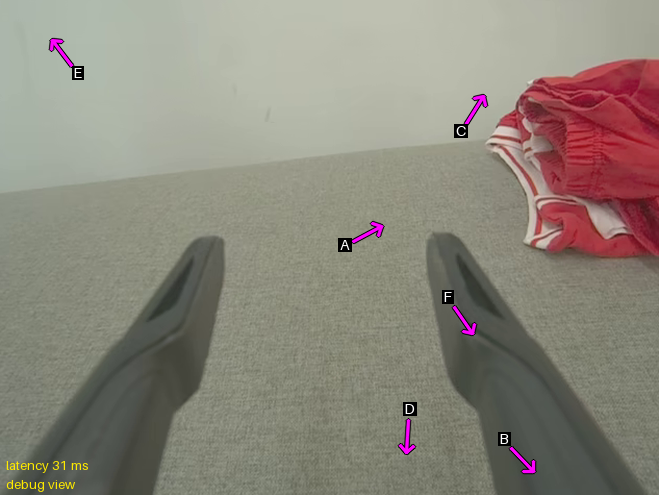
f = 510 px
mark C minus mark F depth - 50 centimeters
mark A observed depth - 34 centimeters
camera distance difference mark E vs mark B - 53 centimeters
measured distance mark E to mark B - 69 centimeters
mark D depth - 20 centimeters
